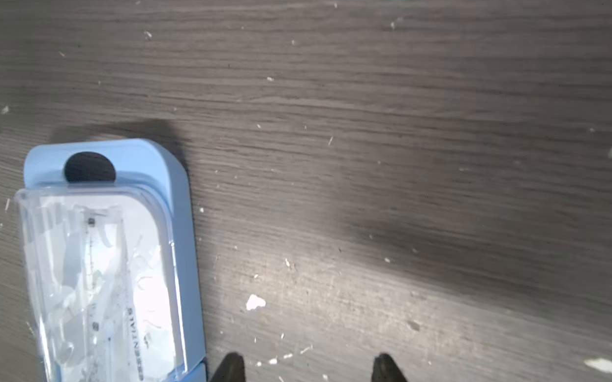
Work out which of the spot at column 483, row 343 and the spot at column 67, row 290 is closer to the camera. Answer in a sentence. The spot at column 483, row 343 is closest.
How far away from the viewer does the spot at column 580, row 252 sit, in centimetres? Tell me briefly. Maybe 10.9 cm.
the depth at the spot at column 233, row 335, in centimetres? Tell me briefly. 17.1 cm.
I'd like the distance from the camera to the spot at column 317, row 72. (Unit: centimetres) Answer in a sentence. It's 13.3 cm away.
Does the spot at column 38, row 56 fall at a range of less than 30 cm from the camera? (yes/no) yes
Along the viewing direction, how far away is the spot at column 55, row 256, in centimetres? Tell me briefly. 17.5 cm, roughly.
